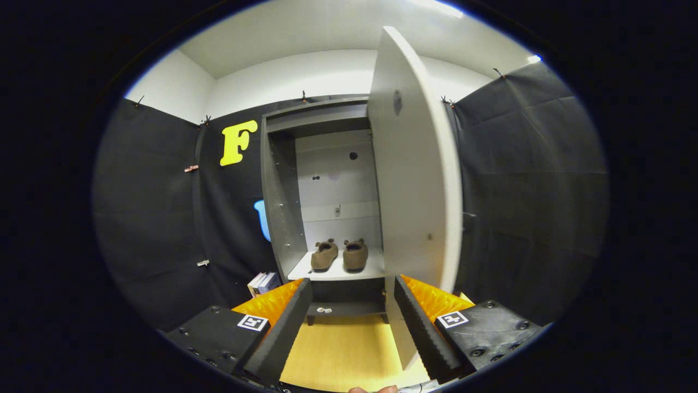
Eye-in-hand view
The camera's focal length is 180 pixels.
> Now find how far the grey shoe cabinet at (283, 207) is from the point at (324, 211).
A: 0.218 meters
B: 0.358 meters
A
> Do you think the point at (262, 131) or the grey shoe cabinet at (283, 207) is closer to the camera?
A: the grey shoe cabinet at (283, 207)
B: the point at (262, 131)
B
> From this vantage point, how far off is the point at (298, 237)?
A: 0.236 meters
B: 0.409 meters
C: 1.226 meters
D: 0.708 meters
D
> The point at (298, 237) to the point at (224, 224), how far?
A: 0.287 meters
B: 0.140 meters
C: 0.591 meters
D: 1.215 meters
C
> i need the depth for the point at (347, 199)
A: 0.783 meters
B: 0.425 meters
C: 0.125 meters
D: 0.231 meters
A
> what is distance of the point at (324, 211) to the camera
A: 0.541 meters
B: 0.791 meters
B
